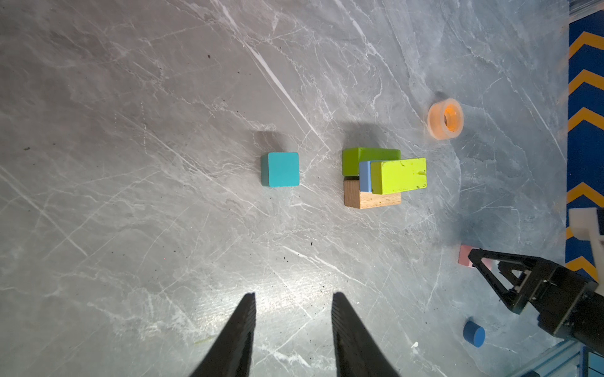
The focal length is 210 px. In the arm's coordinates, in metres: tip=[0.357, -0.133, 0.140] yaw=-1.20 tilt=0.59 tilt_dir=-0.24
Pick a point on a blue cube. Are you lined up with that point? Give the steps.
Blue cube: at (365, 176)
Going straight down, the gripper lands at: (245, 240)
Error right in the image ≈ 0.112 m
Error up in the image ≈ 0.059 m
Image right, in the arm's axes = (cos(yaw), sin(yaw)) = (cos(-1.20), sin(-1.20)) = (0.362, -0.932)
Image up, in the arm's axes = (-sin(yaw), cos(yaw)) = (0.932, 0.362)
Move = error right × image right + error up × image up = 0.112 × (0.362, -0.932) + 0.059 × (0.932, 0.362) = (0.096, -0.083) m
New position = tip + move = (0.357, -0.133) + (0.096, -0.083) = (0.453, -0.216) m
Distance to move = √(0.096² + (-0.083)²) = 0.127 m
Lined up (within 0.02 m)? 0.127 ≥ 0.02, so no
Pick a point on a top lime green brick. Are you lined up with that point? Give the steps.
Top lime green brick: at (398, 175)
Going straight down, the gripper lands at: (245, 240)
Error right in the image ≈ 0.137 m
Error up in the image ≈ 0.060 m
Image right, in the arm's axes = (cos(yaw), sin(yaw)) = (cos(-1.20), sin(-1.20)) = (0.362, -0.932)
Image up, in the arm's axes = (-sin(yaw), cos(yaw)) = (0.932, 0.362)
Move = error right × image right + error up × image up = 0.137 × (0.362, -0.932) + 0.060 × (0.932, 0.362) = (0.106, -0.106) m
New position = tip + move = (0.357, -0.133) + (0.106, -0.106) = (0.463, -0.239) m
Distance to move = √(0.106² + (-0.106)²) = 0.150 m
Lined up (within 0.02 m)? 0.150 ≥ 0.02, so no
